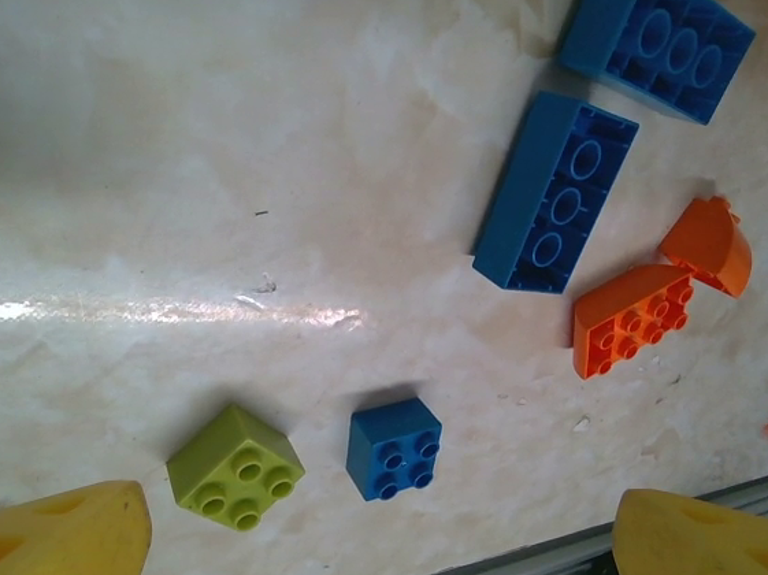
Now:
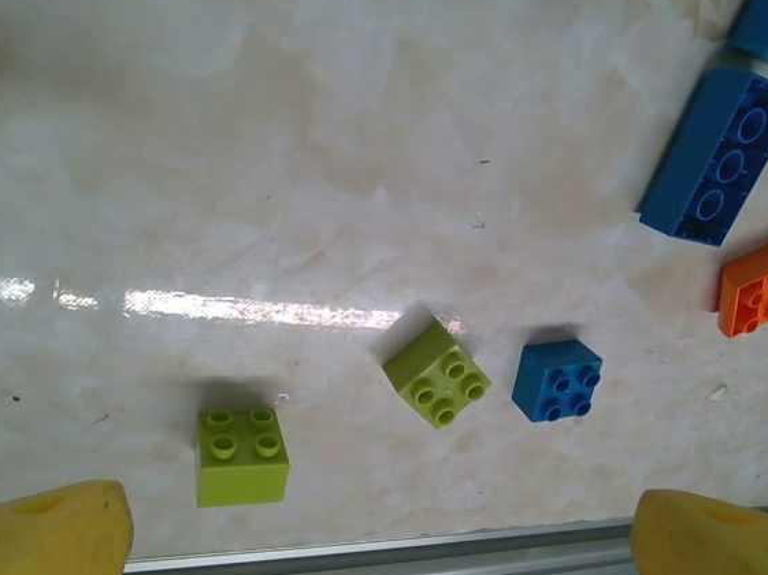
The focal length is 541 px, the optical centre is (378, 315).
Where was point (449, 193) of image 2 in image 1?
[218, 254]
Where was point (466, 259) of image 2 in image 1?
[257, 329]
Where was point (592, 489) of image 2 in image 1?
[456, 537]
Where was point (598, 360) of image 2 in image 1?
[438, 425]
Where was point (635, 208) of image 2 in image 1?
[468, 251]
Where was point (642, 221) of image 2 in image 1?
[475, 266]
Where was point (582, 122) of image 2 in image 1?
[388, 157]
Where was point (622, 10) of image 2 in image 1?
[422, 19]
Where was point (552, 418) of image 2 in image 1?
[387, 495]
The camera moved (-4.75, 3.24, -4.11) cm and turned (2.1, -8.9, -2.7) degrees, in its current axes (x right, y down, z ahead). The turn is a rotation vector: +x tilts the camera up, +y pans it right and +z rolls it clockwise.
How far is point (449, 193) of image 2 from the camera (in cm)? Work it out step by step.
Same point in image 1: (218, 254)
Lens distortion: small
Without the rotation = (218, 254) rotated by (-2.1, 8.9, 2.7) degrees = (309, 270)
Disparity in x = 309 − 449 = -140 px
Pixels from centre = 309 − 378 = -69 px
Depth = (focal length × move right − pixels from centre × move ahead) ÷ disparity = (541 × (-4.75) − (-69) × (-4.11)) ÷ (-140) = (-2569.75 − 283.59) ÷ (-140) = -2853.34 ÷ (-140) = 20.4 cm
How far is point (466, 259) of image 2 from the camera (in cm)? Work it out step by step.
Same point in image 1: (257, 329)
Lens distortion: small
Without the rotation = (257, 329) rotated by (-2.1, 8.9, 2.7) degrees = (342, 345)
Disparity in x = 342 − 466 = -124 px
Pixels from centre = 342 − 378 = -36 px
Depth = (focal length × move right − pixels from centre × move ahead) ÷ disparity = (541 × (-4.75) − (-36) × (-4.11)) ÷ (-124) = (-2569.75 − 147.96) ÷ (-124) = -2717.71 ÷ (-124) = 21.9 cm
